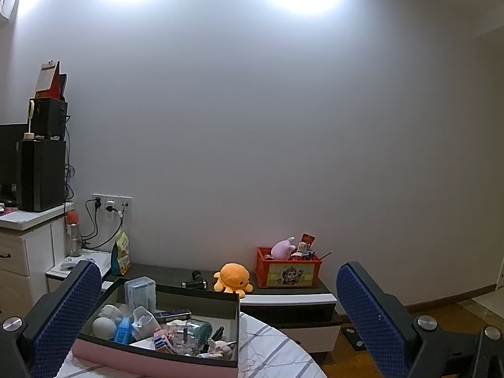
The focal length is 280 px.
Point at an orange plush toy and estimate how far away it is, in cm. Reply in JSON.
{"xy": [233, 278], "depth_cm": 130.2}
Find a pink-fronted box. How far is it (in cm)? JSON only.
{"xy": [216, 307], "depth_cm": 58.1}
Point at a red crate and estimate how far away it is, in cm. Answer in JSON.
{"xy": [271, 272], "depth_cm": 138.9}
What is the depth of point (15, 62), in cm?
147.0
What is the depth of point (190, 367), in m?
0.36
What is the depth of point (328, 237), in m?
1.61
